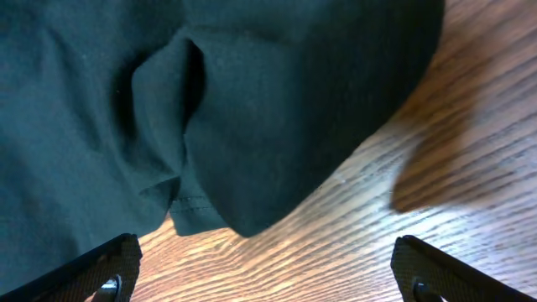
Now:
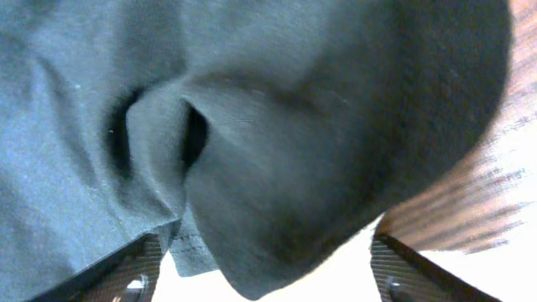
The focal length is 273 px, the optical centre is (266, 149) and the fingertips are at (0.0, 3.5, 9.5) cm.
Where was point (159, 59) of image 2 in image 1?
[161, 25]
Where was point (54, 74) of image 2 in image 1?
[63, 45]
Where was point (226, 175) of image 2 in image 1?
[222, 120]
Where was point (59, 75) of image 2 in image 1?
[68, 46]
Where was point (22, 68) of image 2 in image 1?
[33, 38]
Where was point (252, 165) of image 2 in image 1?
[245, 107]
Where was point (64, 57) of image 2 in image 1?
[73, 27]
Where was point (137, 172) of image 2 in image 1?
[141, 132]
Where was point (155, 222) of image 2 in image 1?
[157, 178]
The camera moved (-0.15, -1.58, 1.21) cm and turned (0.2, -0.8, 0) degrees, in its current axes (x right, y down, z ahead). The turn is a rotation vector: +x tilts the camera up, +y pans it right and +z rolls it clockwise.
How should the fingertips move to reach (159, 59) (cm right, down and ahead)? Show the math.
Match in image 1: (161, 25)
Lens distortion: small
Corrected for the turn = (161, 25) rotated by (-0.2, 0.8, 0) degrees = (166, 27)
Parallax in y = 27 - 59 = -32 px
Pixels from centre = 27 - 149 = -122 px
Depth = (focal length × move down - pixels from centre × move ahead) / parallax = (273 × (-1.58) - (-122) × 1.21) / (-32) = (-431.34 - (-147.62)) / (-32) = -283.72 / (-32) = 8.9 cm
Right of the camera = (x - centre x) × depth / focal length = (159 - 266) × 8.9 / 273 = -3.5 cm
Down from the camera = (y - centre y) × depth / focal length = (59 - 149) × 8.9 / 273 = -2.9 cm
From the fingertips = (right, down, depth) - fingertips = (-3.5, -2.9, 8.9) - (0.0, 3.5, 9.5) = (-3.5, -6.4, -0.6) cm
Would the fingertips close on that exact spot? no
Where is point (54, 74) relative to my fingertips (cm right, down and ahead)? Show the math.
Match in image 1: (63, 45)
Lens distortion: small
Corrected for the turn = (63, 45) rotated by (-0.2, 0.8, 0) degrees = (69, 47)
Parallax in y = 47 - 74 = -27 px
Pixels from centre = 47 - 149 = -102 px
Depth = (focal length × move down - pixels from centre × move ahead) / parallax = (273 × (-1.58) - (-102) × 1.21) / (-27) = (-431.34 - (-123.42)) / (-27) = -307.92 / (-27) = 11.4 cm
Right of the camera ≈ -9.0 cm
Down from the camera ≈ -3.2 cm
From the fingertips = (right, down, depth) - fingertips = (-9.0, -3.2, 11.4) - (0.0, 3.5, 9.5) = (-9.0, -6.7, 1.9) cm
Would the fingertips close on that exact spot? no
